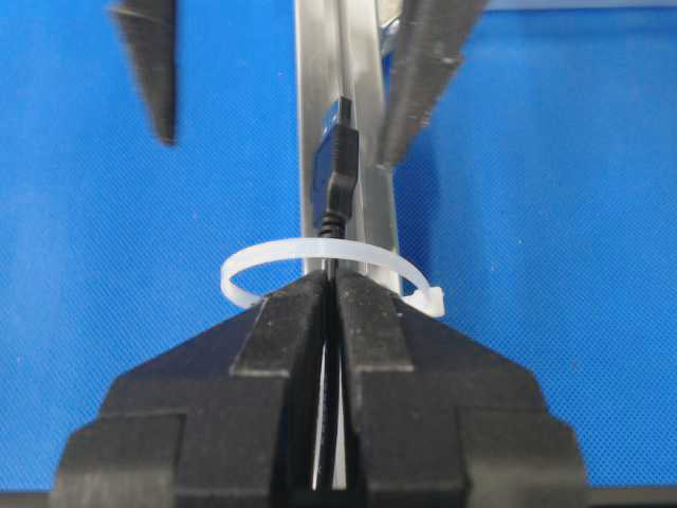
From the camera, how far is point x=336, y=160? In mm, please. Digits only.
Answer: 148
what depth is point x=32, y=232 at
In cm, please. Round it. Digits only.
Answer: 24
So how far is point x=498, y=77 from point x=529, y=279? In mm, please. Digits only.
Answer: 85
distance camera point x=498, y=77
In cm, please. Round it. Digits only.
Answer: 27
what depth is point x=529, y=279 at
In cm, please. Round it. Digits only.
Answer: 23
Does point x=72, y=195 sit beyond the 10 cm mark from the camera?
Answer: Yes
